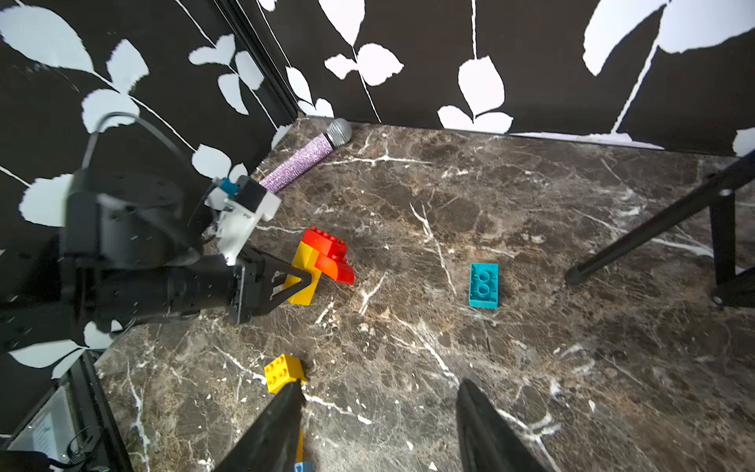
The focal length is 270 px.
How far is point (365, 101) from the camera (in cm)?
60.9
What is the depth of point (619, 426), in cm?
24.0
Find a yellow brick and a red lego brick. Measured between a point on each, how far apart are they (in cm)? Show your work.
Yellow brick: at (284, 369), depth ≈ 33.7 cm
Red lego brick: at (334, 266), depth ≈ 34.1 cm
Offset across the image ≈ 13.7 cm
Depth offset = 34.1 - 33.7 = 0.4 cm
Total distance = √(offset across the image² + depth offset²) = √(13.7² + 0.4²) = 13.7 cm
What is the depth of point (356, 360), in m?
0.353
